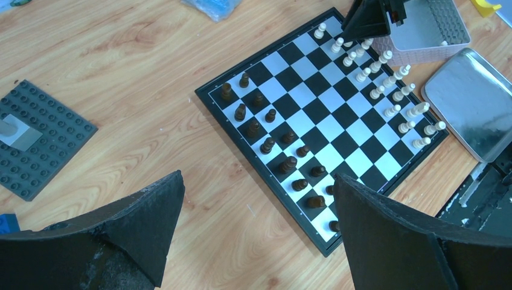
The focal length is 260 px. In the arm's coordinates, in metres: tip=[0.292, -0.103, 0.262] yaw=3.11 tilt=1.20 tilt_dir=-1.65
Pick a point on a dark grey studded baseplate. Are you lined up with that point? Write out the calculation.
Dark grey studded baseplate: at (29, 167)
Going straight down, the gripper lands at: (238, 210)
Error right in the image ≈ -0.287 m
Error up in the image ≈ 0.049 m
Image right, in the arm's axes = (cos(yaw), sin(yaw)) = (cos(3.11), sin(3.11)) = (-1.000, 0.032)
Image up, in the arm's axes = (-sin(yaw), cos(yaw)) = (-0.032, -1.000)
Move = error right × image right + error up × image up = -0.287 × (-1.000, 0.032) + 0.049 × (-0.032, -1.000) = (0.285, -0.058) m
Goal = tip + move = (0.292, -0.103) + (0.285, -0.058) = (0.577, -0.161) m
Length of the move = √(0.285² + (-0.058)²) = 0.291 m
Lined up (within 0.02 m)? 0.291 ≥ 0.02, so no
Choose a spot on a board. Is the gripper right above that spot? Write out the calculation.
Board: at (326, 108)
Going straight down, the gripper lands at: (238, 210)
Error right in the image ≈ 0.139 m
Error up in the image ≈ 0.165 m
Image right, in the arm's axes = (cos(yaw), sin(yaw)) = (cos(3.11), sin(3.11)) = (-1.000, 0.032)
Image up, in the arm's axes = (-sin(yaw), cos(yaw)) = (-0.032, -1.000)
Move = error right × image right + error up × image up = 0.139 × (-1.000, 0.032) + 0.165 × (-0.032, -1.000) = (-0.144, -0.161) m
Goal = tip + move = (0.292, -0.103) + (-0.144, -0.161) = (0.148, -0.264) m
Length of the move = √((-0.144)² + (-0.161)²) = 0.216 m
Lined up (within 0.02 m)? 0.216 ≥ 0.02, so no
